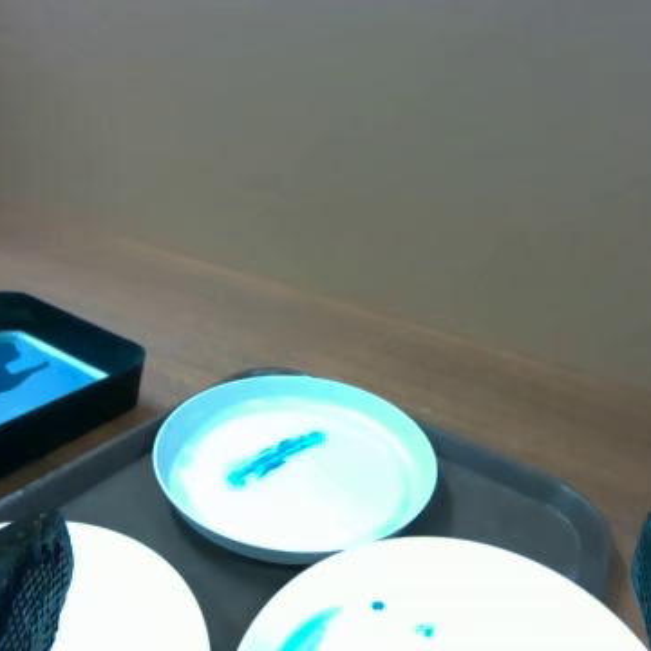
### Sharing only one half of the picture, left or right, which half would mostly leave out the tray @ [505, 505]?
left

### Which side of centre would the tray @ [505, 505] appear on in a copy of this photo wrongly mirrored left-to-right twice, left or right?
right

